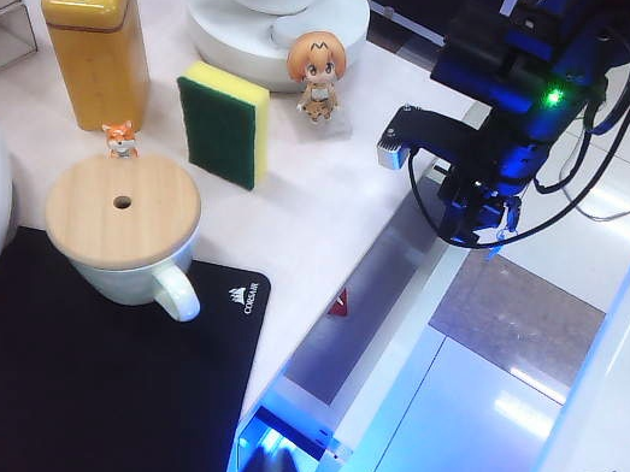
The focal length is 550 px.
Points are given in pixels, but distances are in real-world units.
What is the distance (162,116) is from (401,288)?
30.1 cm

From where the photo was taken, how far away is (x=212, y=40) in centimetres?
58.1

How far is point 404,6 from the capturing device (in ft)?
5.752

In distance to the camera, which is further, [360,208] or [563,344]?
[563,344]

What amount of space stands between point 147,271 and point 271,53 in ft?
0.951

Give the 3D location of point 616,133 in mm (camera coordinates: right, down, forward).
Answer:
(948, -325, 1714)

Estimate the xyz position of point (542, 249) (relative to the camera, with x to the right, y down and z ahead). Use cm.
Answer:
(60.1, 3.7, 143.5)

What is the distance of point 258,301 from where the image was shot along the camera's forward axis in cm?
45.2

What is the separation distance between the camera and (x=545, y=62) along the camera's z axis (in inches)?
14.93

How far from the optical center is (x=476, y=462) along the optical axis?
43.72 inches

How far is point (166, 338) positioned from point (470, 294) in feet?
3.400

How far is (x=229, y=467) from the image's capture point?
39.1 cm

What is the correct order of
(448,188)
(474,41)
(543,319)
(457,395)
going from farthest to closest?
(543,319) > (457,395) > (448,188) > (474,41)

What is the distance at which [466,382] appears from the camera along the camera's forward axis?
1.205m

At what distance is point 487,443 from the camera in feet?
3.717

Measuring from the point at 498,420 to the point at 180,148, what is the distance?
941 millimetres

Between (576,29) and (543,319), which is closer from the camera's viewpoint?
(576,29)

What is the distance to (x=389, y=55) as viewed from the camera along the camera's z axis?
667 millimetres

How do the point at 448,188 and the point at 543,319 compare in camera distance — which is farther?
the point at 543,319

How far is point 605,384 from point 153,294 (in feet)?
1.228

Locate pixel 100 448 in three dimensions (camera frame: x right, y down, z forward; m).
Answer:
(-0.145, 0.144, 0.374)

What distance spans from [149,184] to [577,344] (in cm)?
118.4

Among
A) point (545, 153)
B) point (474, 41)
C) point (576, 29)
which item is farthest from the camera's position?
point (545, 153)
